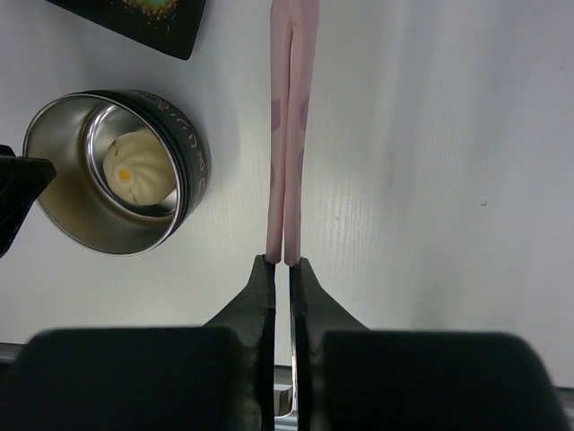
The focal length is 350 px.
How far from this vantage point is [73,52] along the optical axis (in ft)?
0.904

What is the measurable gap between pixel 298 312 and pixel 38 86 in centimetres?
32.3

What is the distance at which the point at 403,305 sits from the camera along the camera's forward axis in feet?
1.070

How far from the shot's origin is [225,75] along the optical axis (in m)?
0.268

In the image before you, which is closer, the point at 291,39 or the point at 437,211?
the point at 291,39

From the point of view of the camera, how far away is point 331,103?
26.6 cm

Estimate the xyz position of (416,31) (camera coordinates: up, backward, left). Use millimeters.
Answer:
(129, -240, -87)

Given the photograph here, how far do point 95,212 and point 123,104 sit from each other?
113 mm

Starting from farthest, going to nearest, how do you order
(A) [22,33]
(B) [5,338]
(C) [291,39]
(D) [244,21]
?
(B) [5,338] > (A) [22,33] > (D) [244,21] > (C) [291,39]

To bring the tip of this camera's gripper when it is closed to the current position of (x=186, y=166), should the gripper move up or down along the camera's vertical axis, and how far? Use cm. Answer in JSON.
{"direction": "up", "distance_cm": 5.6}

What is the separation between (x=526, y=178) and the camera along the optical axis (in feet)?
0.880

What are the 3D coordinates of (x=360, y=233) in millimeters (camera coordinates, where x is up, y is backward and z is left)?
(-12, -303, -60)

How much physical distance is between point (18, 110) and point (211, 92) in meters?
0.175

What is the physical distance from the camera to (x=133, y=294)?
0.361 meters

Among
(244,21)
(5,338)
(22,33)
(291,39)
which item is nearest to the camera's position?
(291,39)

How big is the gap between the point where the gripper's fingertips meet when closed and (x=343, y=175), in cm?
15.4

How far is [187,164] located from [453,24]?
0.674 ft

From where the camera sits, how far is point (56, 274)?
36.5 cm

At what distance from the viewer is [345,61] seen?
0.253 meters

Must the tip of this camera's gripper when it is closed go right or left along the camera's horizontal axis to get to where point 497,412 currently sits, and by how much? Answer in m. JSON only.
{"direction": "right", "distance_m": 0.019}

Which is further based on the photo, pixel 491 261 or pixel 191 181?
pixel 491 261

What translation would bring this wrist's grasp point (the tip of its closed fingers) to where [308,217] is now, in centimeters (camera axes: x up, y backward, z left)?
(2.1, -15.5, -1.7)

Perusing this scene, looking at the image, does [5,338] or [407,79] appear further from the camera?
[5,338]

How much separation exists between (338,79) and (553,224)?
208 millimetres

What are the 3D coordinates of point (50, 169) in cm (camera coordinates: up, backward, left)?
(3.4, -23.4, 16.1)

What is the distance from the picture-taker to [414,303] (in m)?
0.324

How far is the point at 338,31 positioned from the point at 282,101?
0.174m
